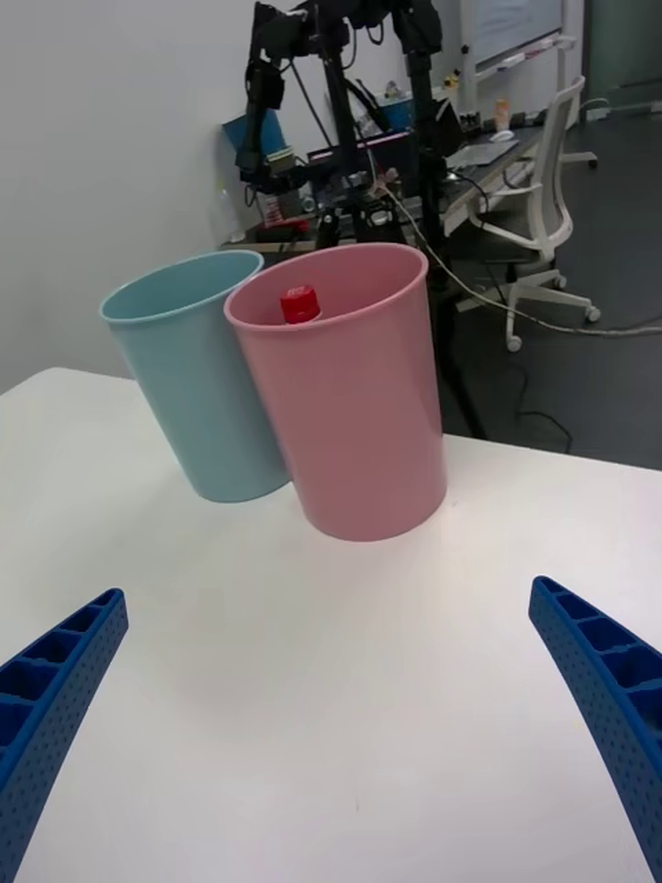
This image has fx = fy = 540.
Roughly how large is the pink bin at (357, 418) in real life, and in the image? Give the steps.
Physical size: about 26.5 cm
Edge pixels: (313, 254), (420, 523)
Apparent size = sqrt((420 - 313)^2 + (523 - 254)^2) = 289 px
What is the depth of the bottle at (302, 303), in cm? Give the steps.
Physical size: about 3.1 cm
Edge pixels: (281, 309), (317, 300)
Apparent size = sqrt((317 - 281)^2 + (309 - 300)^2) = 37 px
Depth = focal length * physical size / apparent size = 540 * 3.1 / 37 = 45.2 cm
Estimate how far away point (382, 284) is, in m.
0.48
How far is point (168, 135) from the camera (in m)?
1.75
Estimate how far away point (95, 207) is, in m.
1.60
